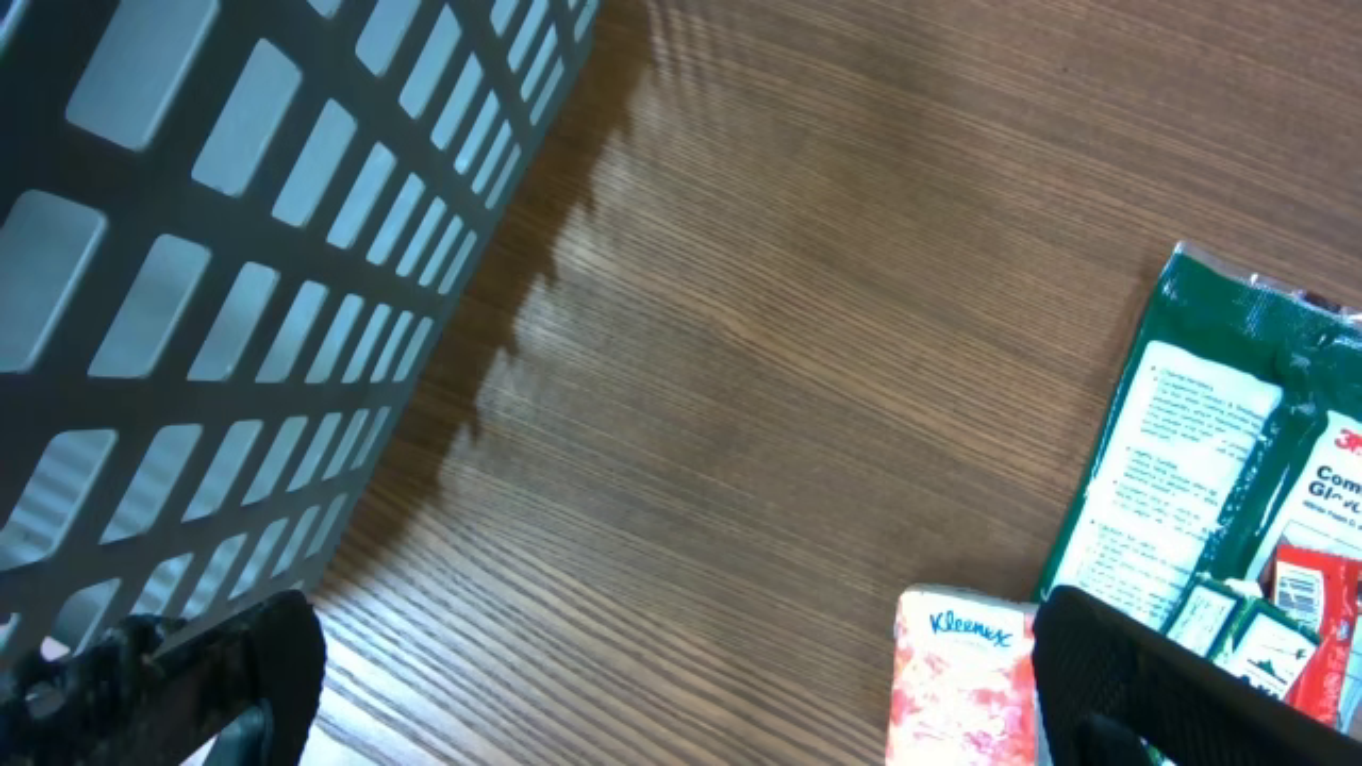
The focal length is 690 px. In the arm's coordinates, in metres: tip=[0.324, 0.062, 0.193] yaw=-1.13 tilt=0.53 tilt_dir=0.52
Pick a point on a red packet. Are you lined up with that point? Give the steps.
Red packet: pixel (1316, 575)
Where the gripper would land: (701, 498)
Gap right in the picture ≈ 0.241 m
Gap up in the picture ≈ -0.024 m
Picture right, in the arm's axes = (cos(yaw), sin(yaw)) = (cos(-1.13), sin(-1.13)) = (0.427, -0.904)
Picture up, in the arm's axes = (-sin(yaw), cos(yaw)) = (0.904, 0.427)
Move = gap right · picture right + gap up · picture up = 0.241 · (0.427, -0.904) + (-0.024) · (0.904, 0.427) = (0.081, -0.228) m
New position = tip + move = (0.324, 0.062) + (0.081, -0.228) = (0.405, -0.166) m
Length of the move = √(0.081² + (-0.228)²) = 0.242 m
Lined up (within 0.02 m)? 0.242 ≥ 0.02, so no
